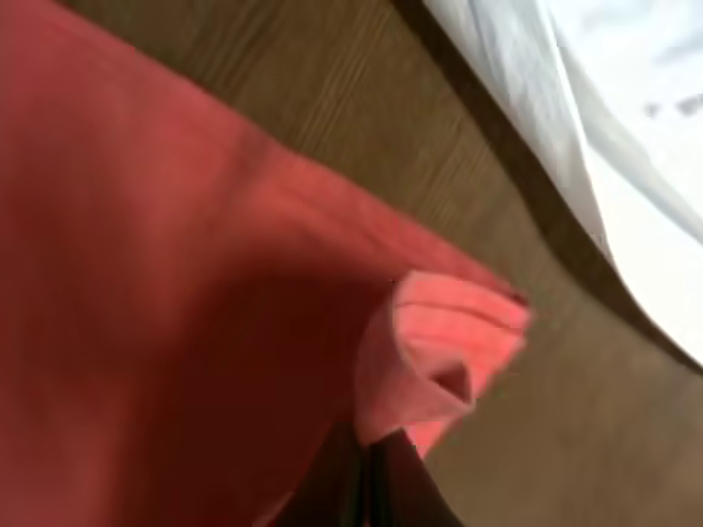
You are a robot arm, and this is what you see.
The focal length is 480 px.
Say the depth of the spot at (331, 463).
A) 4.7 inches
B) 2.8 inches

B) 2.8 inches

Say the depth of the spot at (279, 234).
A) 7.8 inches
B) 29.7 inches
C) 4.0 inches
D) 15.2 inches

A) 7.8 inches

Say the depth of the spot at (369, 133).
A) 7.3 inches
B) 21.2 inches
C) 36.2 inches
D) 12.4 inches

A) 7.3 inches

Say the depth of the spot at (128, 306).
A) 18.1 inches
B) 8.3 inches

B) 8.3 inches

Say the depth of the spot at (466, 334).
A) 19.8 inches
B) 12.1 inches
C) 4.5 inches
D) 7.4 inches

D) 7.4 inches

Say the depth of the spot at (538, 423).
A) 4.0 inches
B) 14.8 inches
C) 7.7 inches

C) 7.7 inches

